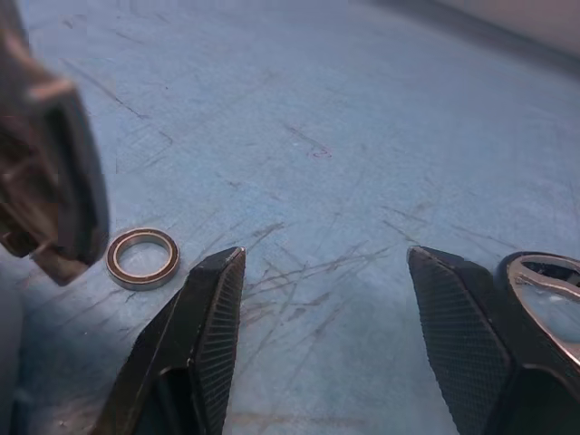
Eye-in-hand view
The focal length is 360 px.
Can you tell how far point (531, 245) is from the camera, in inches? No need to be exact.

6

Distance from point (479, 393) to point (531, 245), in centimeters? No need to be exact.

11

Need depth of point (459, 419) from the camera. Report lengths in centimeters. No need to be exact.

8

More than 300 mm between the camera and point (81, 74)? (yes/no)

No

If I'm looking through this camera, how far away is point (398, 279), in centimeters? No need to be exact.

12

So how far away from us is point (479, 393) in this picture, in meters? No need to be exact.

0.07

